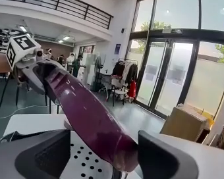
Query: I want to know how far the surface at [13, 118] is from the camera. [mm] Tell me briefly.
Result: In camera coordinates, the surface at [13, 118] has a depth of 459 mm.
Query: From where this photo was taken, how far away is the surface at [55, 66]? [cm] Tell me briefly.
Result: From the lens, the surface at [55, 66] is about 27.1 cm away.
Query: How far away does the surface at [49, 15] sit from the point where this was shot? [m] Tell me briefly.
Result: The surface at [49, 15] sits 2.698 m from the camera.
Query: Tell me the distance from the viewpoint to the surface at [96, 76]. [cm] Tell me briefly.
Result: The z-distance from the camera to the surface at [96, 76] is 438.8 cm.
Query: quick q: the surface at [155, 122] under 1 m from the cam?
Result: No.
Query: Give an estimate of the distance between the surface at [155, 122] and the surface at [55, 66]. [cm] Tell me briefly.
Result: distance from the surface at [155, 122] to the surface at [55, 66] is roughly 298.0 cm
